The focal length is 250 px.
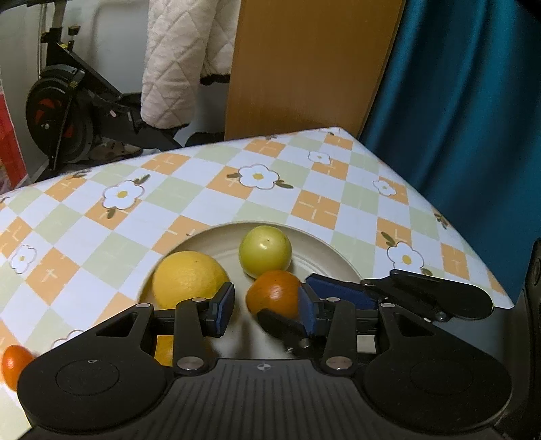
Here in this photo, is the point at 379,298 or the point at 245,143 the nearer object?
the point at 379,298

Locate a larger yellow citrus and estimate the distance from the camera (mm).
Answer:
[189,278], 158 mm

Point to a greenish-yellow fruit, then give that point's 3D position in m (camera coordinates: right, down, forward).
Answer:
[265, 250], at (0.001, 0.017, 0.201)

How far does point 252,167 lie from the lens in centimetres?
34.9

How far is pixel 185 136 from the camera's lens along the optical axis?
3.573 feet

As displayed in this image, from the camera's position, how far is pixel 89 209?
0.834 ft

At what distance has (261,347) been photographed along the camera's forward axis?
18.5cm

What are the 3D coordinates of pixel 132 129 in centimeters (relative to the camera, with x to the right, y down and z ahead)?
(-49.8, -37.4, 80.8)

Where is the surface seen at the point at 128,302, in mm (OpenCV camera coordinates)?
(-120, 64, 194)

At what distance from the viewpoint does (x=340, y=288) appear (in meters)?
0.16

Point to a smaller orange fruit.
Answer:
(14, 366)

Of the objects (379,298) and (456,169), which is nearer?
(379,298)

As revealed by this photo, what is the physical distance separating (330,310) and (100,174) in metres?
0.34

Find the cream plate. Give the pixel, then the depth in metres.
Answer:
(323, 246), 0.235 metres

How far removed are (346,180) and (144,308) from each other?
0.34 metres

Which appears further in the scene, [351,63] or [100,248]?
[351,63]

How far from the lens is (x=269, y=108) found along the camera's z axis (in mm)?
504

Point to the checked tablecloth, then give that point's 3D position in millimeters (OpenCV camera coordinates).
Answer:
(203,203), at (-71, -30, 288)

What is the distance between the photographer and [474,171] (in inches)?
13.46

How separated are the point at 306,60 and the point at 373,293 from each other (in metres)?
0.46

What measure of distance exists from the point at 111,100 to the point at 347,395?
0.85 m

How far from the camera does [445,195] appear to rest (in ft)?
1.38
